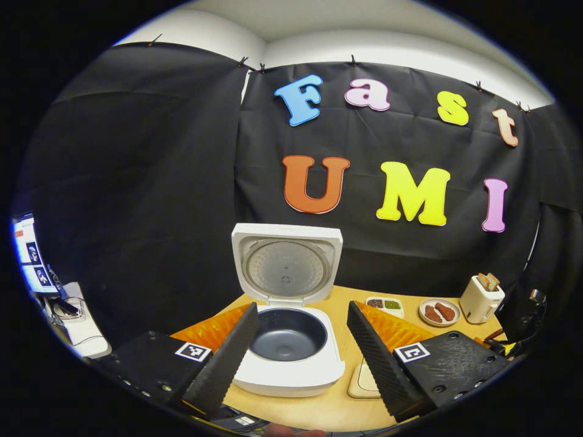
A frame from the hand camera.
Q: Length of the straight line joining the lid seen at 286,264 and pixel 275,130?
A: 83.0 centimeters.
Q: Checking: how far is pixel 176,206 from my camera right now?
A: 76.1 centimeters.
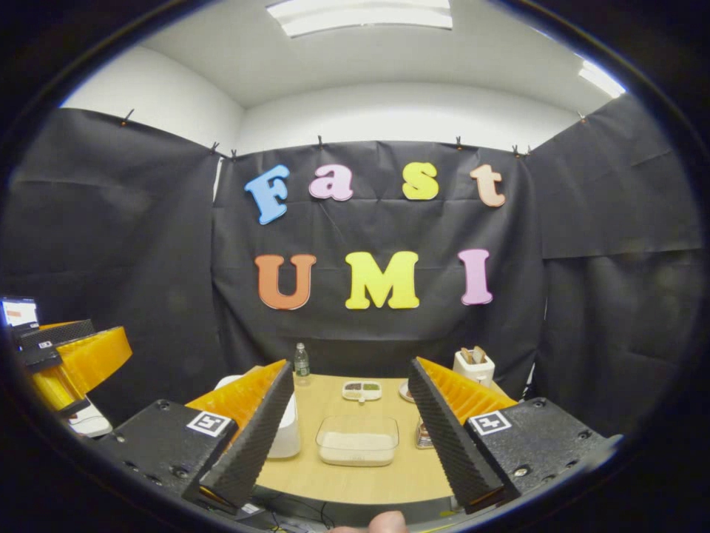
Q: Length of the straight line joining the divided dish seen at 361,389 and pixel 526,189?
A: 156.3 centimeters.
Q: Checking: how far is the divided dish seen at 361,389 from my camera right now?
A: 86.2 centimeters.
